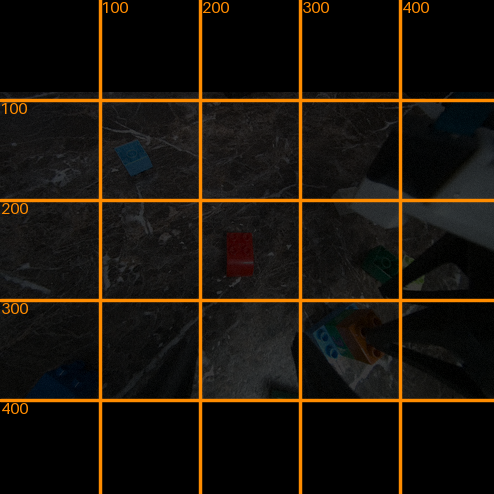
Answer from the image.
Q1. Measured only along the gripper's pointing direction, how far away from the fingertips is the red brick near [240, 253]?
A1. ~4.4 in

